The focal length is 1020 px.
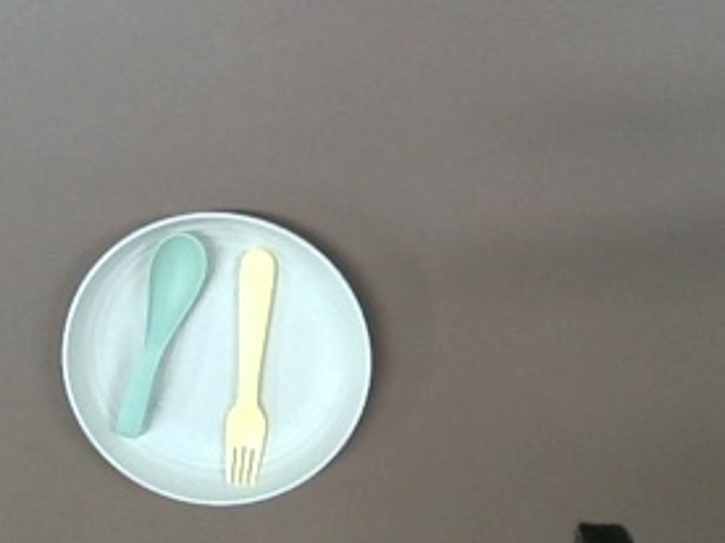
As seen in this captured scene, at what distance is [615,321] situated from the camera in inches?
26.99

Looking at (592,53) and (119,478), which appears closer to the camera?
(592,53)

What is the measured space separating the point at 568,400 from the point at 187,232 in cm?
27.9

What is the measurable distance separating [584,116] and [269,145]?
20.3cm

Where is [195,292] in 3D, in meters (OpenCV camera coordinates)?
(-0.108, 0.013, 0.660)

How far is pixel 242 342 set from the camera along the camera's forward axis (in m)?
0.67

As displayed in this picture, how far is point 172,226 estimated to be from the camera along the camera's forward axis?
2.159 ft

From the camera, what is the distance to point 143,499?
2.329ft

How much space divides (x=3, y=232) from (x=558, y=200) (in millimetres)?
362

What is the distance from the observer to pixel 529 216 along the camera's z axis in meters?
0.67

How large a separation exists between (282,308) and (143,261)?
0.10 meters

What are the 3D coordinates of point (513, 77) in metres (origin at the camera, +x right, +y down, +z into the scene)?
(0.096, -0.124, 0.643)

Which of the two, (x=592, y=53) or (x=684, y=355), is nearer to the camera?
(x=592, y=53)

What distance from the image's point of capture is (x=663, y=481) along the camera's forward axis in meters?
0.71

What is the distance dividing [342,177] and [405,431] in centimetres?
18.0

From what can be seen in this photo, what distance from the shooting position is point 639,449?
70.9cm

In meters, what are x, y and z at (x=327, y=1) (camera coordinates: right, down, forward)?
(-0.022, -0.170, 0.627)

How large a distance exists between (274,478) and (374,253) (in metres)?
0.17

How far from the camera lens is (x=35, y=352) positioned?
681 mm

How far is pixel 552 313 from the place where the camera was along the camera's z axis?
2.241ft

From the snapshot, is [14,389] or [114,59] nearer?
[114,59]
